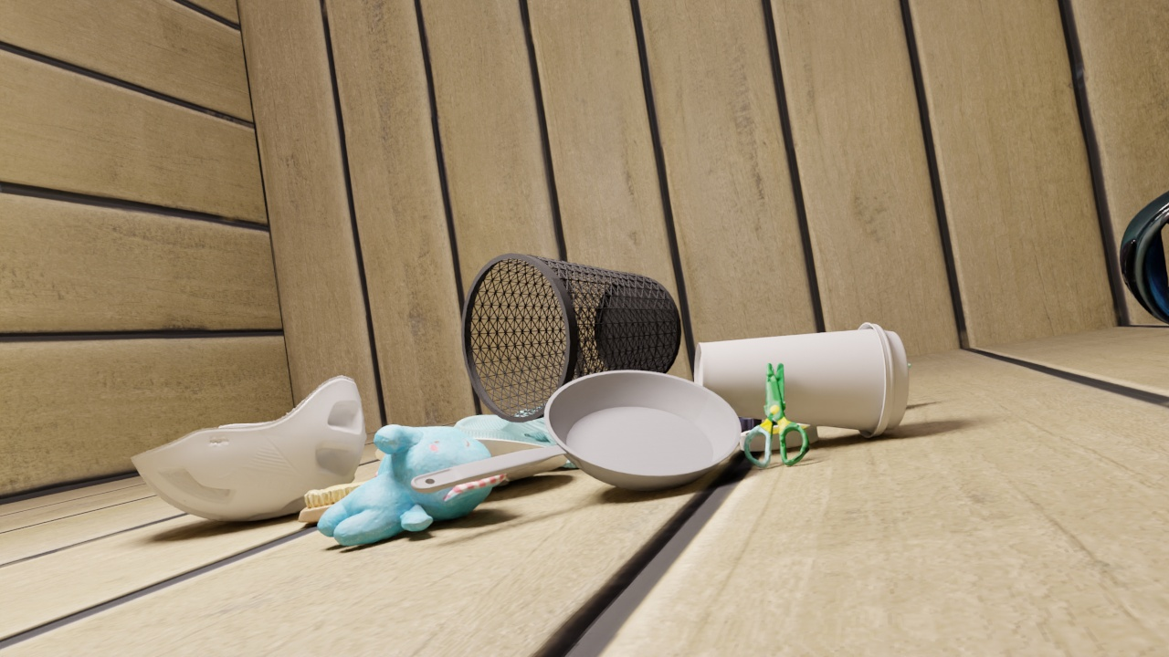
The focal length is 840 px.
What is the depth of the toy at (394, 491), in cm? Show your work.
Edges: (317, 528), (494, 484)
Physical size across the view ≈ 17.8 cm
Apparent size = sqrt((494 - 317)^2 + (528 - 484)^2) = 182 px
Depth = focal length * physical size / apparent size = 840 * 17.8 / 182 = 82.2 cm
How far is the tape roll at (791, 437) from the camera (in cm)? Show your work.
Edges: (741, 444), (818, 435)
Physical size across the view ≈ 9.4 cm
Apparent size = sqrt((818 - 741)^2 + (444 - 435)^2) = 78 px
Depth = focal length * physical size / apparent size = 840 * 9.4 / 78 = 101.2 cm
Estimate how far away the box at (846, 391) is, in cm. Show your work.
Edges: (768, 360), (906, 360)
Physical size across the view ≈ 20.0 cm
Apparent size = 906 - 768 = 138 px
Depth = focal length * physical size / apparent size = 840 * 20.0 / 138 = 121.7 cm
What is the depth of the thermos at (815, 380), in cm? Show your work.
Edges: (693, 380), (908, 380)
Physical size across the view ≈ 24.7 cm
Apparent size = 908 - 693 = 215 px
Depth = focal length * physical size / apparent size = 840 * 24.7 / 215 = 96.5 cm
